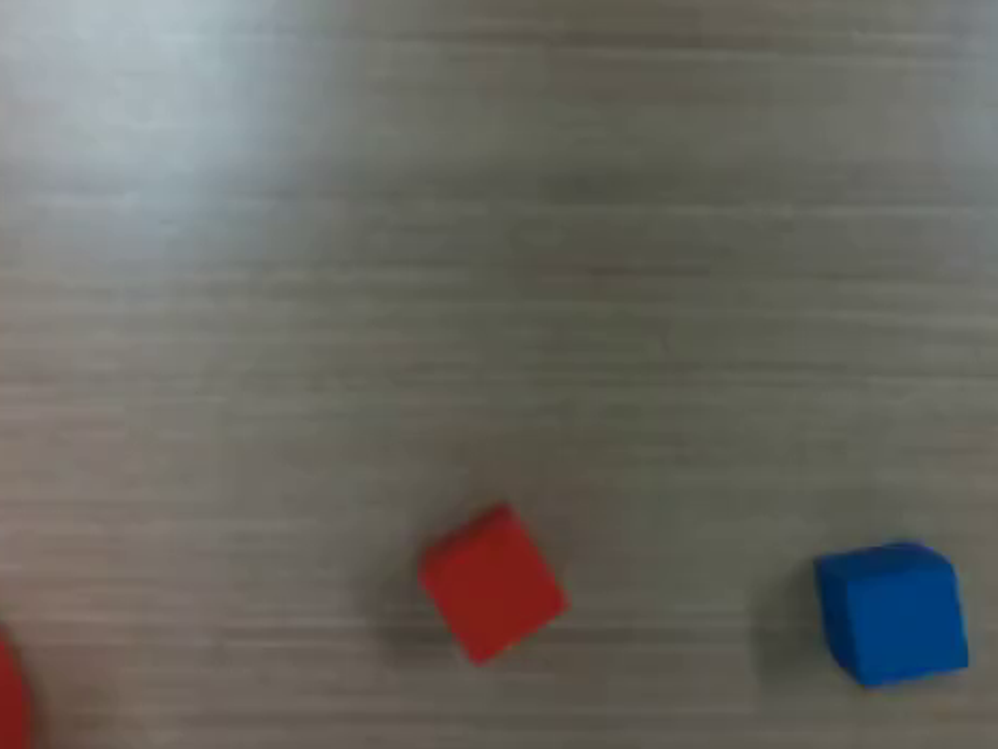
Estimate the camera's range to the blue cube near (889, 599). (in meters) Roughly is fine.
0.30 m

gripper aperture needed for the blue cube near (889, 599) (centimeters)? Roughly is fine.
3 cm

